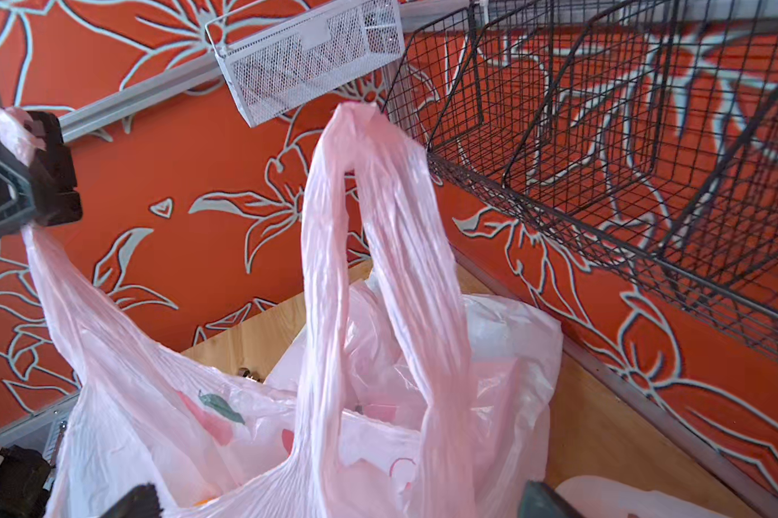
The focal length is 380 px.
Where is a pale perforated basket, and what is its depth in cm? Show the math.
Location: (334, 43)
Edge pixels: (229, 89), (399, 20)
Apparent size = √((399 - 229)² + (89 - 20)²) = 183 px
Real size ≈ 25.3 cm
Distance = focal length × real size / apparent size = 380 × 25.3 / 183 = 52.5 cm
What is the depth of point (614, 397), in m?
0.455
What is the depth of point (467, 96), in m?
0.540
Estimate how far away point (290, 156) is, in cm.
72.6
